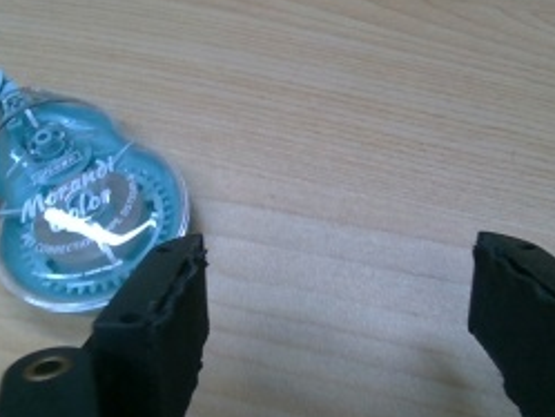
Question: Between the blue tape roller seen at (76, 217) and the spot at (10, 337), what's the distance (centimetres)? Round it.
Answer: 4 cm

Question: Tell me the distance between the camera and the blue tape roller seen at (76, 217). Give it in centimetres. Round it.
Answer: 13 cm

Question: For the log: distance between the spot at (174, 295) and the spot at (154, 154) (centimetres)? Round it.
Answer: 7 cm

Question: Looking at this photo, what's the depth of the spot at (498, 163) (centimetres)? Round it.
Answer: 15 cm

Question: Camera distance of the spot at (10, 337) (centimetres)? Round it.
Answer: 13 cm

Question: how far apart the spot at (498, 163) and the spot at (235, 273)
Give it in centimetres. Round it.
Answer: 9 cm

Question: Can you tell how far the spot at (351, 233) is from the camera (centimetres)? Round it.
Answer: 14 cm

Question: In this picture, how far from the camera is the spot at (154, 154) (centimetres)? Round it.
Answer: 14 cm

